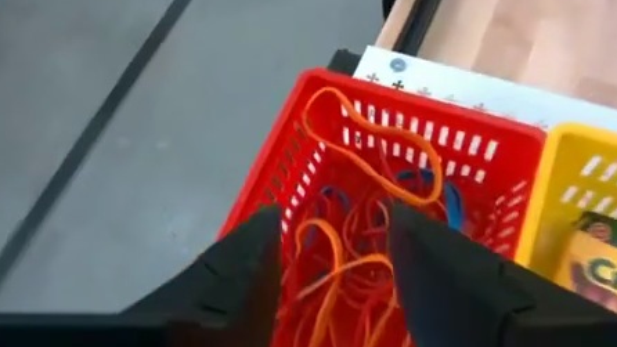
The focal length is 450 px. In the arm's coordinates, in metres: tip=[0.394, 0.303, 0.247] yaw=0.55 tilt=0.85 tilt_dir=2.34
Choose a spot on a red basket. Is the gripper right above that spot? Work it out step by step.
Red basket: at (406, 187)
Where the gripper would land: (380, 294)
Error right in the image ≈ 0.017 m
Error up in the image ≈ 0.049 m
Image right, in the arm's axes = (cos(yaw), sin(yaw)) = (cos(0.55), sin(0.55)) = (0.853, 0.523)
Image up, in the arm's axes = (-sin(yaw), cos(yaw)) = (-0.523, 0.853)
Move = error right · image right + error up · image up = 0.017 · (0.853, 0.523) + 0.049 · (-0.523, 0.853) = (-0.011, 0.051) m
Goal = tip + move = (0.394, 0.303) + (-0.011, 0.051) = (0.383, 0.354) m
Distance to move = √((-0.011)² + 0.051²) = 0.052 m
Lined up (within 0.02 m)? 0.052 ≥ 0.02, so no
